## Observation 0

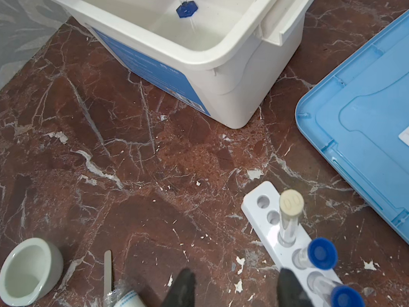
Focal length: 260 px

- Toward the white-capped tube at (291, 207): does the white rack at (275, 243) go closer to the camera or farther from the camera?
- Closer
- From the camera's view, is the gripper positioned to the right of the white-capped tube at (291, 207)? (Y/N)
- N
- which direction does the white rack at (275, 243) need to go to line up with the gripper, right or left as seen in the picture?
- Left
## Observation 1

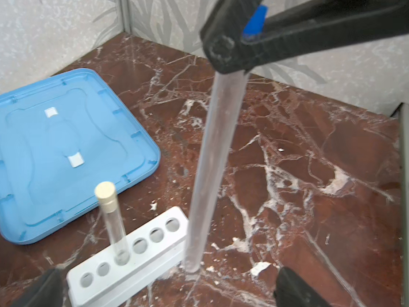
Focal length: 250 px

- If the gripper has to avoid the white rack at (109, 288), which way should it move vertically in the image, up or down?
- Up
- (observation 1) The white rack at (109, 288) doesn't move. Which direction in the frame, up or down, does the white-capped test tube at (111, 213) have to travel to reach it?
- Down
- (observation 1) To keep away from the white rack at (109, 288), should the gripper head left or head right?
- Right
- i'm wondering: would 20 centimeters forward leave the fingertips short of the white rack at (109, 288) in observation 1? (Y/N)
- N
